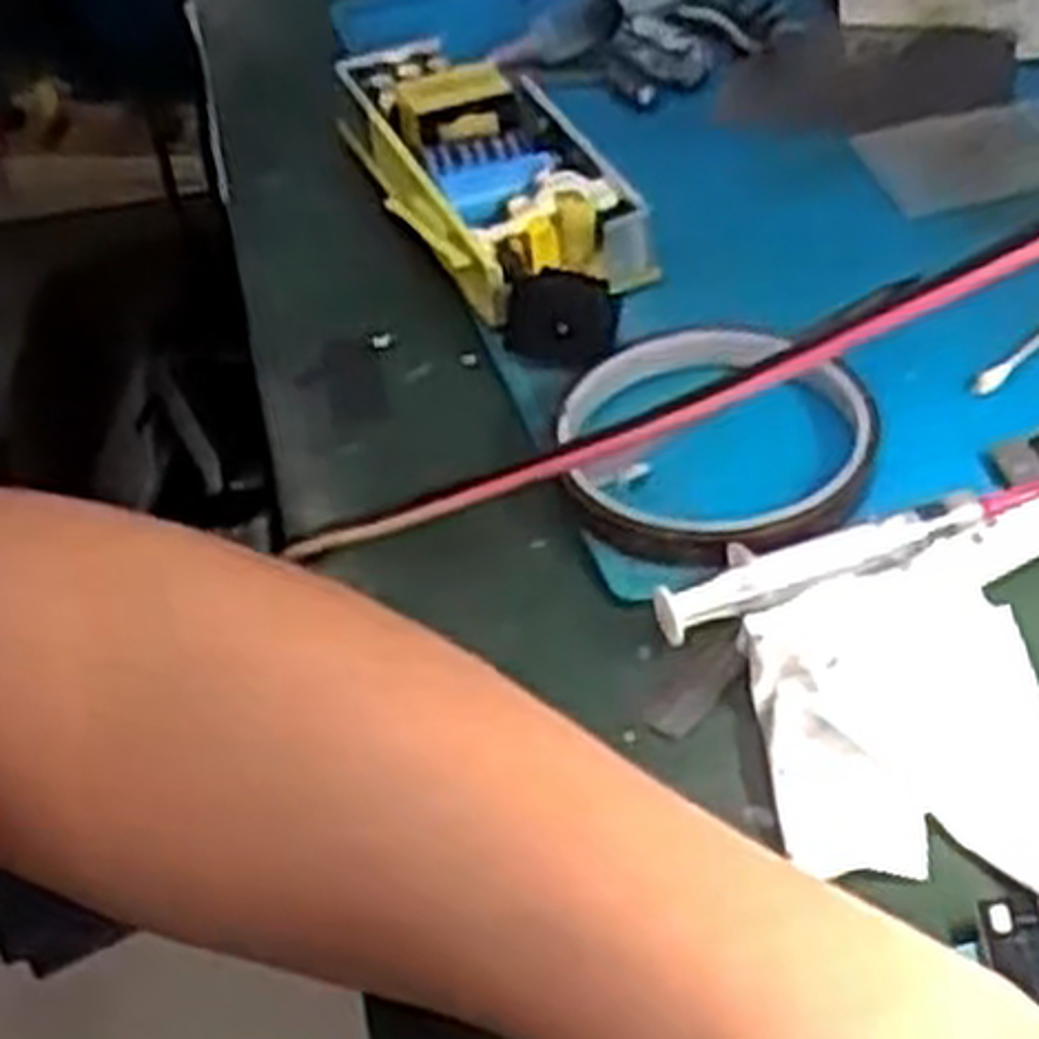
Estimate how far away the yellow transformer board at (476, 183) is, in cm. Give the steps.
Opposite edges: (352, 55), (615, 345)
Physical size ≈ 12.2 cm
Size in pixels = √((615 - 352)² + (345 - 55)²) = 391 px
Focal length ≈ 1730 px
Distance from the camera = focal length × physical size / size in pixels = 1730 × 12.2 / 391 = 54.0 cm
